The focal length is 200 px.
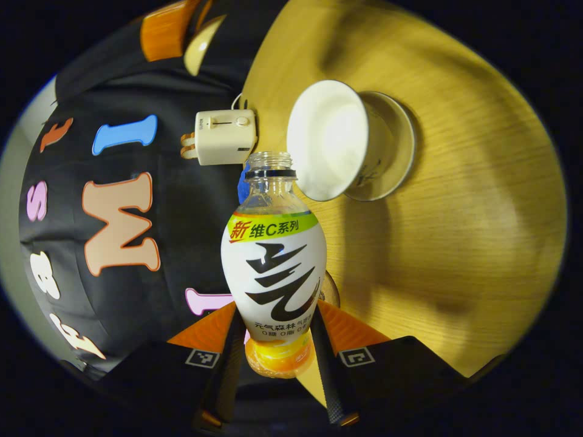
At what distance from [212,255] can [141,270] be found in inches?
9.97

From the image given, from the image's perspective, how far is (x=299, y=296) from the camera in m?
0.087

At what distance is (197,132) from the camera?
1.178ft

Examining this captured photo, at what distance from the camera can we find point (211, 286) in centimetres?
54.2

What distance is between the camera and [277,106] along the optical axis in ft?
1.060

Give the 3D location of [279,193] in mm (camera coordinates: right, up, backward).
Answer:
(-6, 14, -95)

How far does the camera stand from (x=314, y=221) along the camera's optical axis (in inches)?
3.72

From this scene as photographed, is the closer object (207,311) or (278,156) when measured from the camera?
(278,156)

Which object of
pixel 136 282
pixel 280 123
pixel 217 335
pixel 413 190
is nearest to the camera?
pixel 217 335

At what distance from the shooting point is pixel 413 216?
0.116 m

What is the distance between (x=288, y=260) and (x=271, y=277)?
0.011 meters

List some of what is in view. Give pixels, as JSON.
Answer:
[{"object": "teacup", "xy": [328, 141]}]

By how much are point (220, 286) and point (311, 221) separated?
1.874 feet

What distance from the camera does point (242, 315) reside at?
0.098 metres

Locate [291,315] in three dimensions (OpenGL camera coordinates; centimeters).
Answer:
(0.1, -5.7, -8.9)

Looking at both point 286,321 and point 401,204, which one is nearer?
point 286,321

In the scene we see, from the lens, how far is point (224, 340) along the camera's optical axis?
0.244 ft

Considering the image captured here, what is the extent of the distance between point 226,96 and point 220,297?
2.876ft
